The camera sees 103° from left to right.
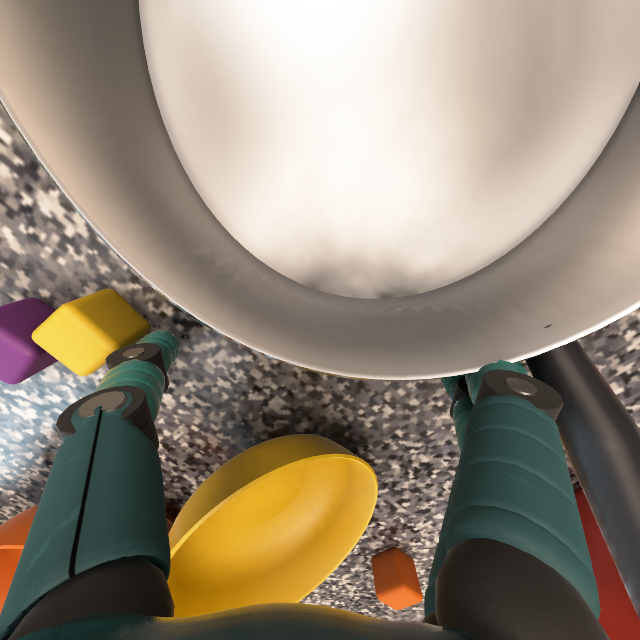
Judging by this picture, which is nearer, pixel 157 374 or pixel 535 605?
pixel 535 605

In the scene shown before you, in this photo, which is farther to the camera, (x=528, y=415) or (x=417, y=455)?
(x=417, y=455)

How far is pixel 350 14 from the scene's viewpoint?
8.2 centimetres

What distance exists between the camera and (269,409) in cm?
15.6

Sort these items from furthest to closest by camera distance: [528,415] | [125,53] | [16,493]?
1. [16,493]
2. [125,53]
3. [528,415]

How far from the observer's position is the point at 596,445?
3.19 inches

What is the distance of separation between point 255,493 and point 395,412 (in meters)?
0.098

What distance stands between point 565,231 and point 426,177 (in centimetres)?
5.7

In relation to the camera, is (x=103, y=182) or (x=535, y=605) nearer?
(x=535, y=605)

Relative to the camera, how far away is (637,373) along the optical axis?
0.462 ft

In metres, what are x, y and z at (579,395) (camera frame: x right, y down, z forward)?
(0.083, 0.024, 0.081)

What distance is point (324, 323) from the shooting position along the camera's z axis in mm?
102

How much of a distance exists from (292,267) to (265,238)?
0.017 m

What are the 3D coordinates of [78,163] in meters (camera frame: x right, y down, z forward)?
(-0.064, -0.041, 0.067)

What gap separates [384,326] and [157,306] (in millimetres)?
114

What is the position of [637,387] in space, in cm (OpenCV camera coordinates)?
(18.2, 3.9, 14.5)

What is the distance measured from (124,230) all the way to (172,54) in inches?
2.67

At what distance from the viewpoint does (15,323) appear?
0.113m

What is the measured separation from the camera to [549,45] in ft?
0.277

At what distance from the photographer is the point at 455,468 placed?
174 millimetres

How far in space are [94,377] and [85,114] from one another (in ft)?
0.453

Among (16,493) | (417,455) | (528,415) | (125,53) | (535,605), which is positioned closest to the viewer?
(535,605)

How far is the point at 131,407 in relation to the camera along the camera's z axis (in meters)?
0.072
